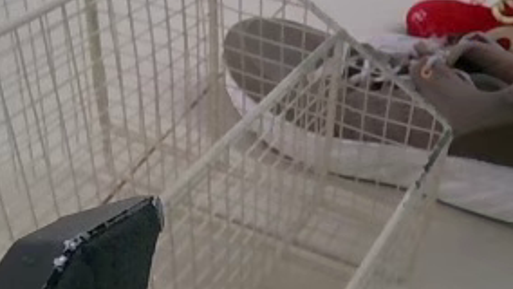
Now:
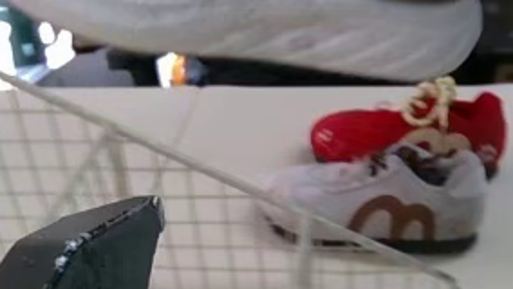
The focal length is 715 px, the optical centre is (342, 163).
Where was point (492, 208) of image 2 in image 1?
out of view
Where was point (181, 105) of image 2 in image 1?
out of view
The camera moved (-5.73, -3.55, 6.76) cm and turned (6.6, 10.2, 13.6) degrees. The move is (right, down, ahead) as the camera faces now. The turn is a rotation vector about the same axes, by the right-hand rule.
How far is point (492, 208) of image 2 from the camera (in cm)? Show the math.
Same point in image 1: out of view, so can't triangulate
Depth ≈ 55.7 cm
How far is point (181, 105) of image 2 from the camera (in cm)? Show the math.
Same point in image 1: out of view, so can't triangulate
Depth ≈ 71.3 cm
